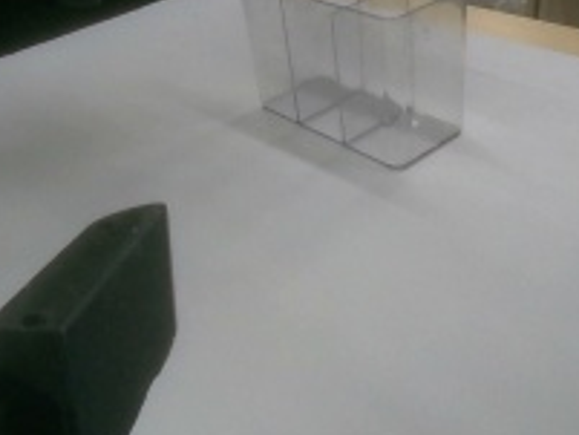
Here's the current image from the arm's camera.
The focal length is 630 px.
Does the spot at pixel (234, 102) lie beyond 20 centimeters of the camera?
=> yes
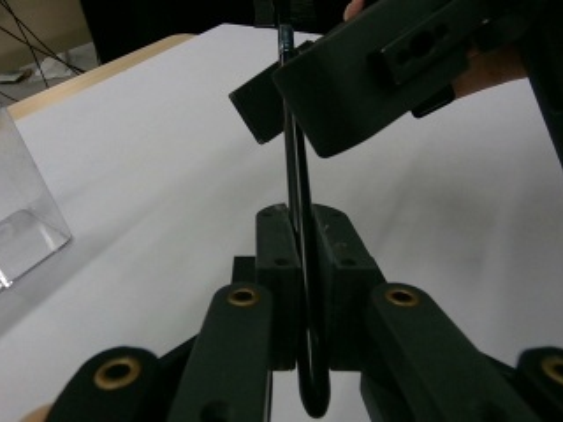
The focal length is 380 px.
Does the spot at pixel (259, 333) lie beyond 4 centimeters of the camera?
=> yes
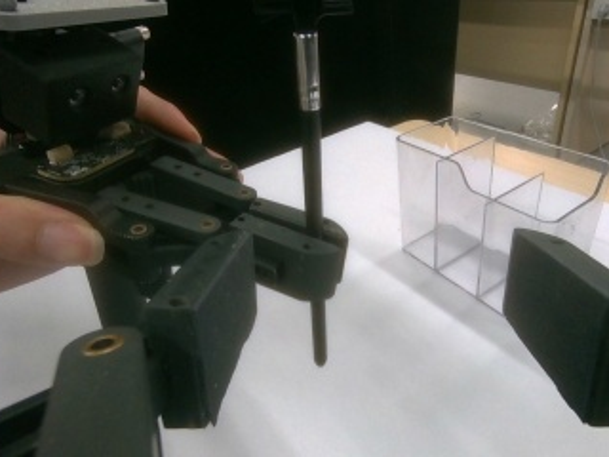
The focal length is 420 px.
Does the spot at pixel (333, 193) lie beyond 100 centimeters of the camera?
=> no
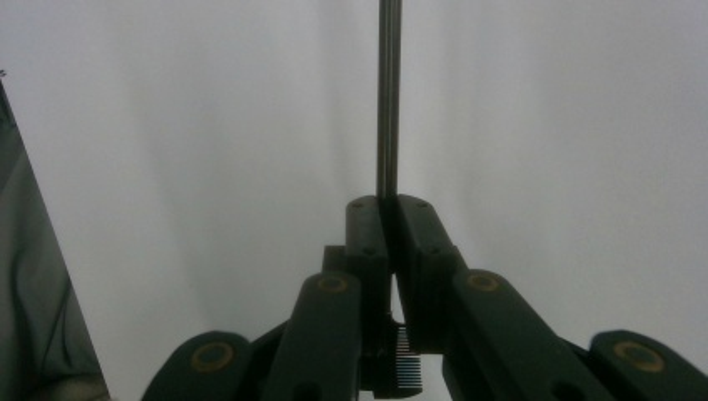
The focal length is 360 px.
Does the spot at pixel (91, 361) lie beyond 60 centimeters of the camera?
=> no
